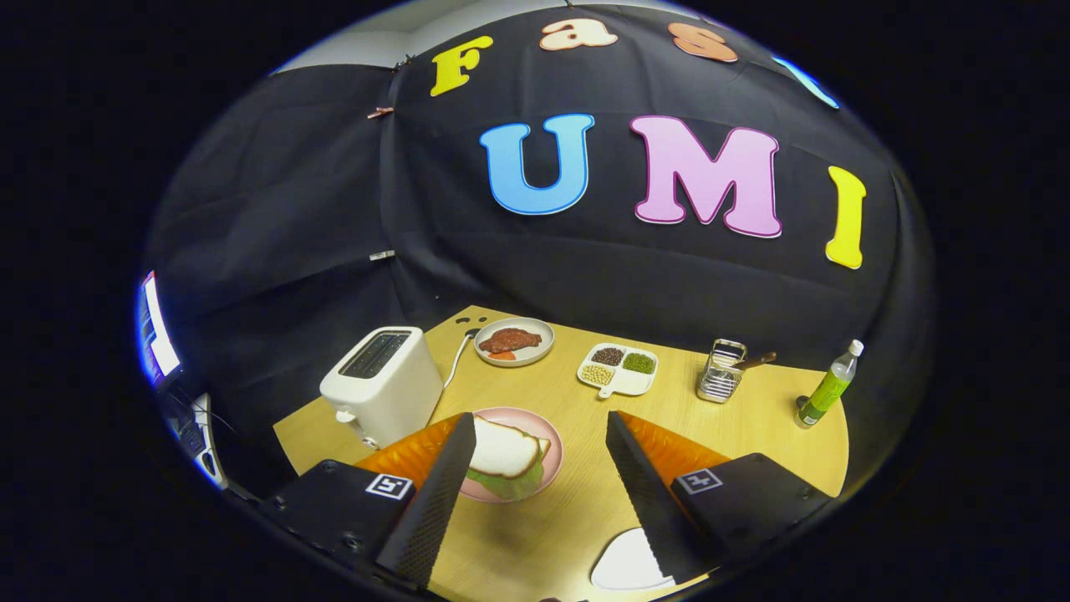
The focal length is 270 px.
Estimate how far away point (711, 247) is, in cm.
49.4
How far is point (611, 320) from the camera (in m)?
0.71
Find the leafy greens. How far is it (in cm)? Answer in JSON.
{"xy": [510, 483], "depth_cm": 29.6}
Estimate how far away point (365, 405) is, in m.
0.29
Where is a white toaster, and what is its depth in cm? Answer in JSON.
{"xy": [383, 385], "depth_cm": 32.2}
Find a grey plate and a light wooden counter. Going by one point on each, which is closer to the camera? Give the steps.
Grey plate: pixel (539, 347), depth ≈ 65.4 cm
Light wooden counter: pixel (736, 418), depth ≈ 36.8 cm
Depths: 36.8 < 65.4
Closer to the camera: light wooden counter
